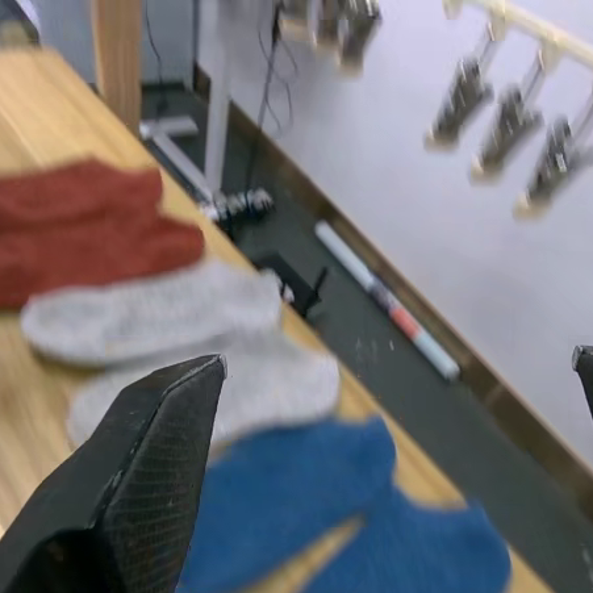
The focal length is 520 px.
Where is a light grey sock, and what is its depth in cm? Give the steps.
Pixel: (122, 321)
Endpoints: (27, 339), (278, 289)
Size in the image = sqrt((278 - 27)^2 + (339 - 289)^2) = 256 px
Actual size: about 20.0 cm
Distance from the camera = focal length * actual size / size in the image = 520 * 20.0 / 256 = 40.6 cm
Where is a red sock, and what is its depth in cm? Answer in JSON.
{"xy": [70, 192], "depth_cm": 49.8}
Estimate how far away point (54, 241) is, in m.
0.444
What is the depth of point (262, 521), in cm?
31.3
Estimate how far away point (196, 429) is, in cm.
8.9
